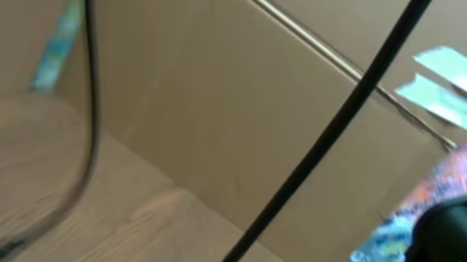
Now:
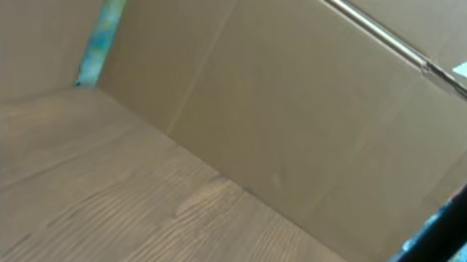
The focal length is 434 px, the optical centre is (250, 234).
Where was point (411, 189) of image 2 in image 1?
[358, 202]
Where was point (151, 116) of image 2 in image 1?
[107, 124]
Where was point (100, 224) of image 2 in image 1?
[52, 226]
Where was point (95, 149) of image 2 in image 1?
[49, 153]
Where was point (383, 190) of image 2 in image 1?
[332, 203]
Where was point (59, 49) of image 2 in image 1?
[15, 52]
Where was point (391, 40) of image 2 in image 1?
[340, 62]
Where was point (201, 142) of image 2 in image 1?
[157, 152]
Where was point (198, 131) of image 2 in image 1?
[155, 140]
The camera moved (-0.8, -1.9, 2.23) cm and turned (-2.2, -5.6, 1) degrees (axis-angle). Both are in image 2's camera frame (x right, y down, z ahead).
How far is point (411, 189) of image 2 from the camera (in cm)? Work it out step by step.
In image 1: (358, 202)
Lens distortion: small
Without the rotation = (358, 202) rotated by (2.2, 5.6, -1) degrees = (404, 182)
Parallax in x = 404 - 411 = -7 px, too small to triangulate
Depth by eye ~ 91.9 cm
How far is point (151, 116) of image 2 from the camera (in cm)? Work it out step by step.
In image 1: (107, 124)
Lens distortion: small
Without the rotation = (107, 124) rotated by (2.2, 5.6, -1) degrees = (150, 111)
Parallax in y = 111 - 116 = -5 px, too small to triangulate
Depth by eye ~ 102.4 cm
